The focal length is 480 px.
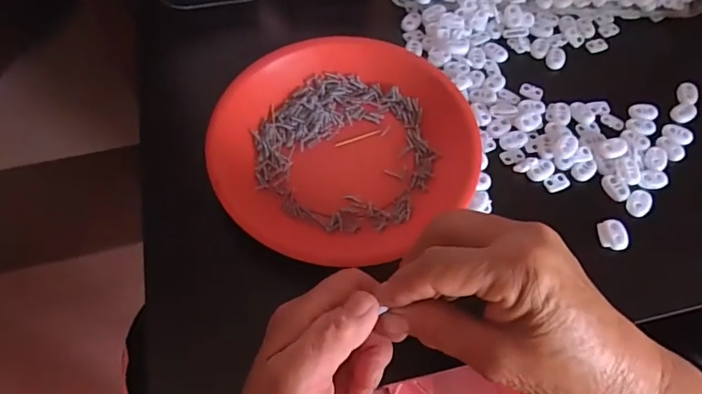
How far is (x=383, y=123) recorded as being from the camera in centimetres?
38.7

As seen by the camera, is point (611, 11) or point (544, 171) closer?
point (544, 171)

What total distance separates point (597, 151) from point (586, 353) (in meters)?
0.216

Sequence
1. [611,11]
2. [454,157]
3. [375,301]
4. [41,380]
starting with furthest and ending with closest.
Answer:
[41,380] → [611,11] → [454,157] → [375,301]

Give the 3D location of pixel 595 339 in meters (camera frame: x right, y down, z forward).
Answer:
(0.106, 0.062, 0.210)

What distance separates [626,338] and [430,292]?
0.089m

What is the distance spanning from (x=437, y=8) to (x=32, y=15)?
137.0 cm

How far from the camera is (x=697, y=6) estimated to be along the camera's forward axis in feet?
1.455

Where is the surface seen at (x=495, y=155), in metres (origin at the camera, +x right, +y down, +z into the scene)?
(0.113, -0.032, 0.379)

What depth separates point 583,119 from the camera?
1.294 feet

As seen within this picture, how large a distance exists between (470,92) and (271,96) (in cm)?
16.5

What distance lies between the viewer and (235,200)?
33.4cm

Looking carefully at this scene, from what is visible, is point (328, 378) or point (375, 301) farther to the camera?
point (375, 301)

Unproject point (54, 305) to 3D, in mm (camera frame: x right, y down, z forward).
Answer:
(-862, 315, 1408)

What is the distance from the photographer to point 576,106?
0.400 m

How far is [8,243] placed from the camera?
1.316 m

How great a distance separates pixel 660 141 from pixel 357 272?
285 mm

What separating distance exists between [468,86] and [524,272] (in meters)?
0.232

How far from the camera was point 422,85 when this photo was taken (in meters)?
0.389

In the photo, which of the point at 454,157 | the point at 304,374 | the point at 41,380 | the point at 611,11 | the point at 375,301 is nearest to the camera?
the point at 304,374

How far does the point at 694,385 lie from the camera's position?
0.223 meters

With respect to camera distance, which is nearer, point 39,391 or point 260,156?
point 260,156

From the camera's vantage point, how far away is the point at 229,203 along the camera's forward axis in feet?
1.083
